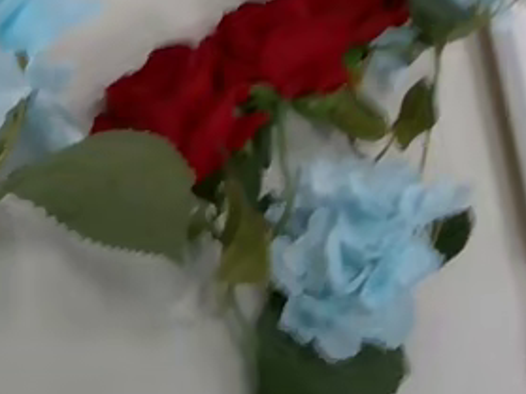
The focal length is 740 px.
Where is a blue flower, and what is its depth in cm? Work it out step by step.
Position in the image: (349, 257)
Edges: (318, 351), (394, 162)
Apparent size = √((394 − 318)² + (351 − 162)²) = 204 px
Actual size ≈ 12.7 cm
Distance from the camera = focal length × actual size / apparent size = 740 × 12.7 / 204 = 46.1 cm
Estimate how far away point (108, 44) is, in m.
0.405
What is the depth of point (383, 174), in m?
0.456
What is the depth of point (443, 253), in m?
0.497
